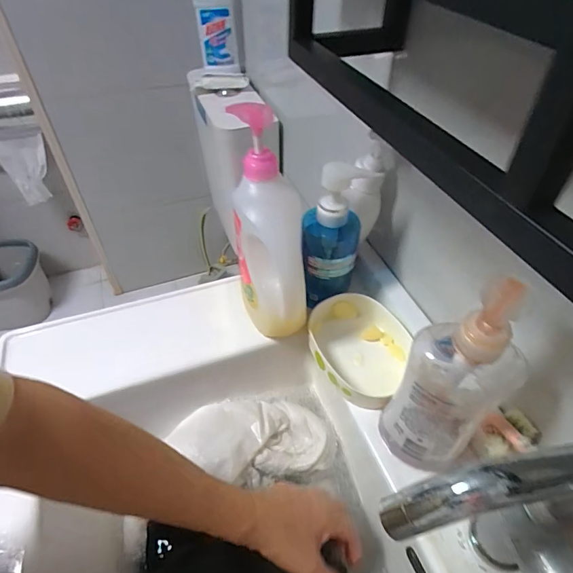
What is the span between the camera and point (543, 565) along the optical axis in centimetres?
28.0

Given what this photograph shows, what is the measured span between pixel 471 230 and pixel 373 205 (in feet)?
0.381

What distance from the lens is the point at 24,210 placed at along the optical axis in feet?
5.104

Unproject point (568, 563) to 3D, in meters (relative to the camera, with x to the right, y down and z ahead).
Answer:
(0.195, 0.191, 0.276)

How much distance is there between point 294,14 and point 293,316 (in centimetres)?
29.6

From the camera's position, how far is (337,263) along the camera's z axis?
1.529 ft

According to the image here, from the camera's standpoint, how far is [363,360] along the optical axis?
1.597 feet

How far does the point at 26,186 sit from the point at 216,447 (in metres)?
1.469

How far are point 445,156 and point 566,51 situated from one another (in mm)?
85

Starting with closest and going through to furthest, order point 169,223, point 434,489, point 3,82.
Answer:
1. point 434,489
2. point 3,82
3. point 169,223

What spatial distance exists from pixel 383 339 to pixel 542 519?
0.813ft

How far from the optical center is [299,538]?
0.352 meters

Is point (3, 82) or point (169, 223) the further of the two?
point (169, 223)

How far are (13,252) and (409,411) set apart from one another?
1797 mm

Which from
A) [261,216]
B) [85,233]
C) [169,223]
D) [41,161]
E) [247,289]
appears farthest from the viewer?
[169,223]

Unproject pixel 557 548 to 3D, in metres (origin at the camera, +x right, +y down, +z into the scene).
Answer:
(0.190, 0.184, 0.280)

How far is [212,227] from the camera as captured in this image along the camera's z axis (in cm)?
182.7

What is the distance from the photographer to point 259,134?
387mm

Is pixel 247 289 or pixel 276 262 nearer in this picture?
pixel 276 262

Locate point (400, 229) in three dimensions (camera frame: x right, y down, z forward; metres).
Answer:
(0.143, -0.071, 0.498)

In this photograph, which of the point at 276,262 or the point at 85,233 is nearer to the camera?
the point at 276,262

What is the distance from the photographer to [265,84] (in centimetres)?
92.0

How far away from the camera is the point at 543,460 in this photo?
206mm
